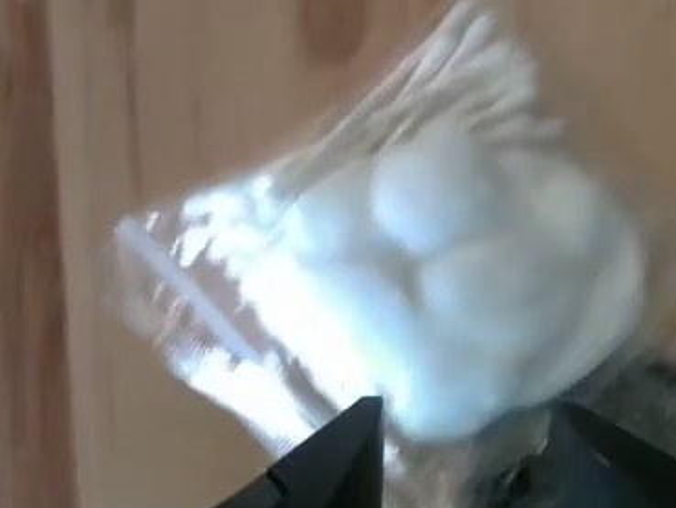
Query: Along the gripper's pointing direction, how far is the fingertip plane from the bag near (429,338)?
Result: About 2.2 cm
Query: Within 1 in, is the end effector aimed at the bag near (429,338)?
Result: Yes
